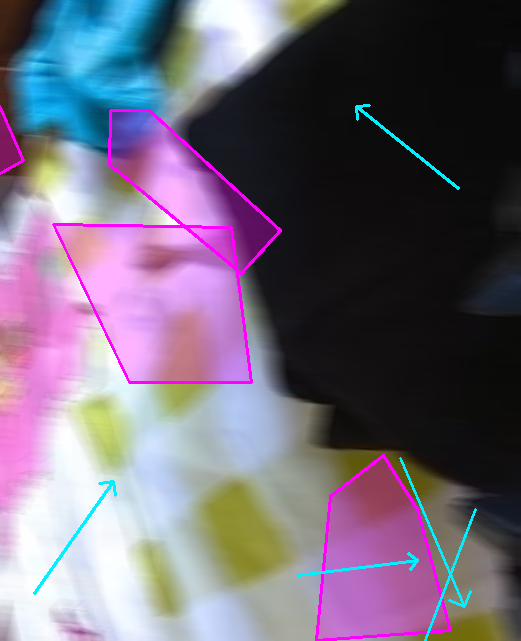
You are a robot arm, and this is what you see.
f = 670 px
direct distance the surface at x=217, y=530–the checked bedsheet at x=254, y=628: 6.3 cm
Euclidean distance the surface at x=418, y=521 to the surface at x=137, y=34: 35.0 cm
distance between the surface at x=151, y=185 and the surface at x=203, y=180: 7.6 cm
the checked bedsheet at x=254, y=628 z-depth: 36.1 cm
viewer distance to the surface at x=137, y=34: 41.5 cm
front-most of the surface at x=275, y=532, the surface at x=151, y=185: the surface at x=275, y=532
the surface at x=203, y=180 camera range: 41.8 cm
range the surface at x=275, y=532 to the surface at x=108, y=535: 18.2 cm
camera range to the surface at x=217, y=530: 37.6 cm
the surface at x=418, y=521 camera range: 27.4 cm
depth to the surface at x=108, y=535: 47.0 cm
